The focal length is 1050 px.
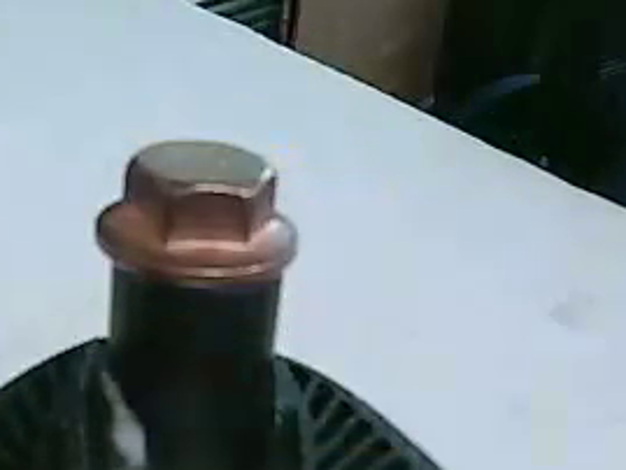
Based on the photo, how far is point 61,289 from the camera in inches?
13.35

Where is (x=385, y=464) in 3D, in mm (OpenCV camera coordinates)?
(8, 24, 113)

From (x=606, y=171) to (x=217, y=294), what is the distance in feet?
1.442

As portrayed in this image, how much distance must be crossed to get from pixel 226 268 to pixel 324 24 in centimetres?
132.2

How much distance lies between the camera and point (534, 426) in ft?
1.105

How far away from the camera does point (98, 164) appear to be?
0.409m

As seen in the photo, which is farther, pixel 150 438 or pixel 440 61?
pixel 440 61

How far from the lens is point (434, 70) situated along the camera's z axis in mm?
1850

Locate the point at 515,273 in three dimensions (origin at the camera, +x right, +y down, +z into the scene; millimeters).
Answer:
(77, 15, 410)

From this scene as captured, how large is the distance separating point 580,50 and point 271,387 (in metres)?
0.564

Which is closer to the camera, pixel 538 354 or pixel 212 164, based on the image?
pixel 212 164

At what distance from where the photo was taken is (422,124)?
0.502 metres

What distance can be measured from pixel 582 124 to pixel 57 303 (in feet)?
1.147

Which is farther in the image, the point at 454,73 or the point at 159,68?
the point at 454,73

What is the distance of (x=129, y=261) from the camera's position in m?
0.116

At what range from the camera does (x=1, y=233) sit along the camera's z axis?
1.170 ft

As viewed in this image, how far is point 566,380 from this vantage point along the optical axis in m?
0.361

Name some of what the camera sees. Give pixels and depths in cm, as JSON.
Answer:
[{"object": "copper-coloured bolt", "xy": [198, 219], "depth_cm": 11.4}, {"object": "black sleeve", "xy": [191, 343], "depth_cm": 11.7}]
